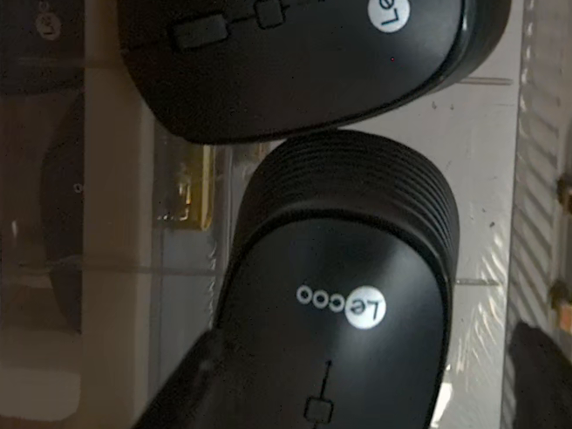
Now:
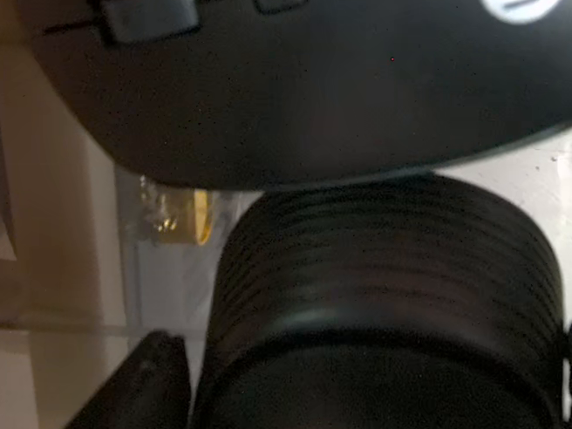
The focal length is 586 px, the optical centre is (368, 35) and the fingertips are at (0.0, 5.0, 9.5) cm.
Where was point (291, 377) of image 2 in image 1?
[290, 238]
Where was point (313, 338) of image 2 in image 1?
[302, 215]
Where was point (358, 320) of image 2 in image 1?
[327, 205]
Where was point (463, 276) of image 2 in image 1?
[388, 185]
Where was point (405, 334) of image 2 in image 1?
[356, 213]
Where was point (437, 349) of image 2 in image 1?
[375, 223]
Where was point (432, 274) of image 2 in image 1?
[370, 182]
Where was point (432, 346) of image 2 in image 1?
[372, 221]
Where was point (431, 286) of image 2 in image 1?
[369, 189]
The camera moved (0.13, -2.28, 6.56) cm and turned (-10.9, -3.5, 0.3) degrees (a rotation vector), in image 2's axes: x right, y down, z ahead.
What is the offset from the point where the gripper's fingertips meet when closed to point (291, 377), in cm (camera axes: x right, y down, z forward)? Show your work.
Match in image 1: (290, 238)
Lens distortion: small
With the camera's turn undone = (290, 238) rotated by (10.9, 3.5, -0.3) degrees = (330, 119)
Parallax in y = 119 - 377 = -258 px
Pixels from centre = 119 - 35 = 84 px
Depth = (focal length × move down - pixels from centre × move ahead) / parallax = (586 × (-2.28) - 84 × 6.56) / (-258) = (-1336.08 - 551.04) / (-258) = -1887.12 / (-258) = 7.3 cm
Right of the camera ≈ -1.0 cm
Down from the camera ≈ 4.0 cm
From the fingertips = (right, down, depth) - fingertips = (-1.0, 4.0, 7.3) - (0.0, 5.0, 9.5) = (-1.0, -1.0, -2.2) cm
If I closed now, would that point be between the fingertips? no
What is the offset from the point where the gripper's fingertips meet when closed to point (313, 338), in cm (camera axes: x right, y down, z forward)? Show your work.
Match in image 1: (302, 215)
Lens distortion: small
With the camera's turn undone = (302, 215) rotated by (10.9, 3.5, -0.3) degrees = (341, 98)
Parallax in y = 98 - 338 = -240 px
Pixels from centre = 98 - 35 = 63 px
Depth = (focal length × move down - pixels from centre × move ahead) / parallax = (586 × (-2.28) - 63 × 6.56) / (-240) = (-1336.08 - 413.28) / (-240) = -1749.36 / (-240) = 7.3 cm
Right of the camera ≈ -0.7 cm
Down from the camera ≈ 3.5 cm
From the fingertips = (right, down, depth) - fingertips = (-0.7, 3.5, 7.3) - (0.0, 5.0, 9.5) = (-0.7, -1.5, -2.2) cm
If I closed now, would that point be between the fingertips? no
